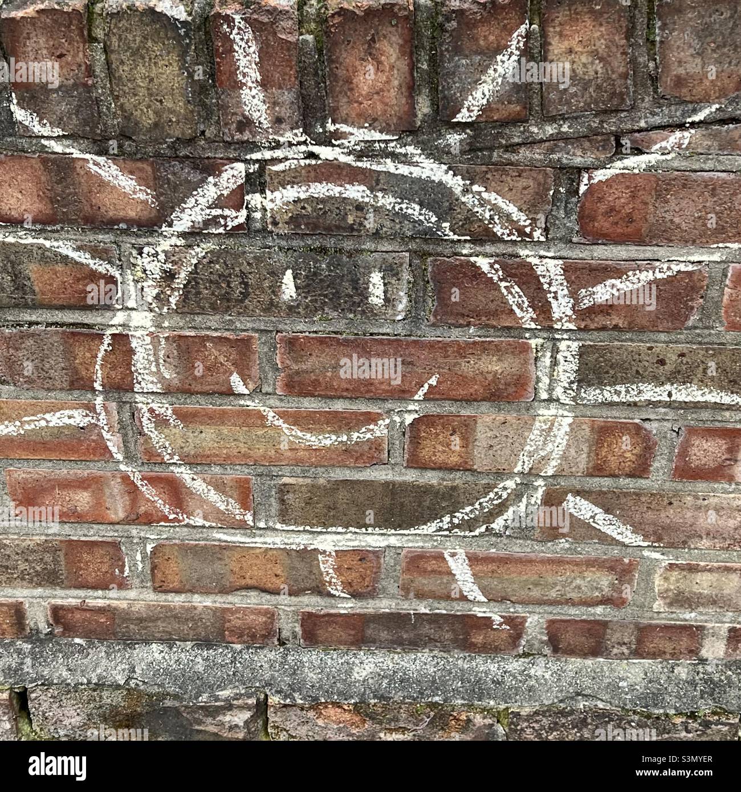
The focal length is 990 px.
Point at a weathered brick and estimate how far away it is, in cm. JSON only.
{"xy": [407, 199], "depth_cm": 76.7}
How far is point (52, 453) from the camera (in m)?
0.857
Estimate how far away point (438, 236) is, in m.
0.781
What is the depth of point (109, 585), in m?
0.913
